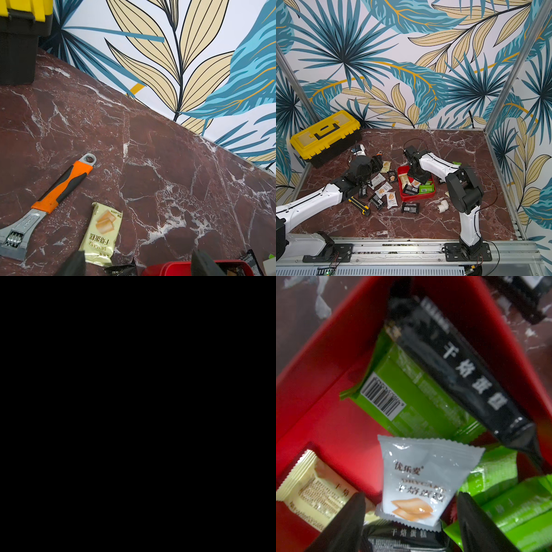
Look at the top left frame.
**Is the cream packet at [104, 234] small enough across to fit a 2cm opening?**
No.

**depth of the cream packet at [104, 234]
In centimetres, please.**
25.6cm.

